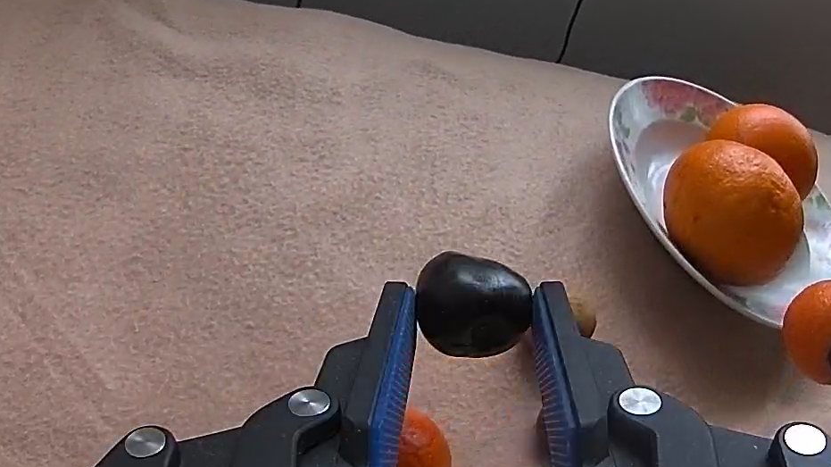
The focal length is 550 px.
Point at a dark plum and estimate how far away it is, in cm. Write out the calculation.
Position in the image: (474, 305)
Edges: (473, 256), (473, 358)
Size in pixels = 358 - 256 = 102 px
Real size ≈ 2.3 cm
Depth = focal length * real size / size in pixels = 550 * 2.3 / 102 = 12.4 cm
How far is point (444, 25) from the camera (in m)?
0.474
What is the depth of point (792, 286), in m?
0.263
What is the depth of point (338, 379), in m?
0.087
